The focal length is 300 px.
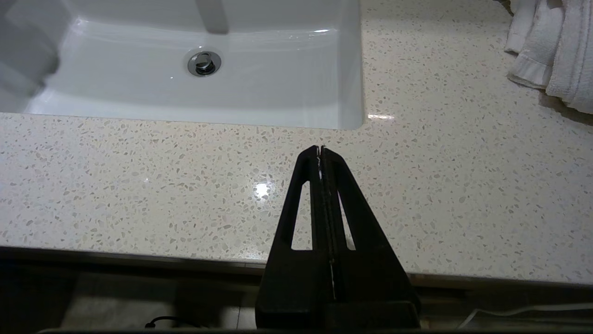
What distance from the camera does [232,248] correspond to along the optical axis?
0.710 ft

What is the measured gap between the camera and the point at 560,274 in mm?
204

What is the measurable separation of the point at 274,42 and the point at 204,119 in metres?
0.185

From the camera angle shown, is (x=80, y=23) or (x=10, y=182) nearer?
(x=10, y=182)

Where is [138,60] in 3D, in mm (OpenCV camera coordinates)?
(-270, -183, 502)

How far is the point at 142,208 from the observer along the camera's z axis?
236 mm

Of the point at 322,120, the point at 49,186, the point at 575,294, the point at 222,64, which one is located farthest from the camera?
the point at 222,64

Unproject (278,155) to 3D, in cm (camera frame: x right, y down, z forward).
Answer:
(-1.6, -1.1, 25.2)

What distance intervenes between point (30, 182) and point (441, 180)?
344mm

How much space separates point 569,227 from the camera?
0.220 metres

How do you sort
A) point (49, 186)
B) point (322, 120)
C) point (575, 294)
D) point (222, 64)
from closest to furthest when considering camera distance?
point (575, 294) → point (49, 186) → point (322, 120) → point (222, 64)

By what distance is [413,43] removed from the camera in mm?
312

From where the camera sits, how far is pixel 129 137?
269 millimetres

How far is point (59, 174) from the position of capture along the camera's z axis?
0.834ft

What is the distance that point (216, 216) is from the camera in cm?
22.9

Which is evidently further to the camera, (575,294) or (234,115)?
(234,115)

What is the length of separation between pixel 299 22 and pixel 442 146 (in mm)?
349

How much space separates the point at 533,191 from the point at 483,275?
0.281 ft

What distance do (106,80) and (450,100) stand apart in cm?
50.3

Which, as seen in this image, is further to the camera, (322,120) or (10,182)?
(322,120)

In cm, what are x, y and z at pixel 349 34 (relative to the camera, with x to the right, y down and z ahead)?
(6.8, -17.6, 39.0)

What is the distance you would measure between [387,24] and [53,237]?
1.216ft

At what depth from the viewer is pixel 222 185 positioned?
242 mm
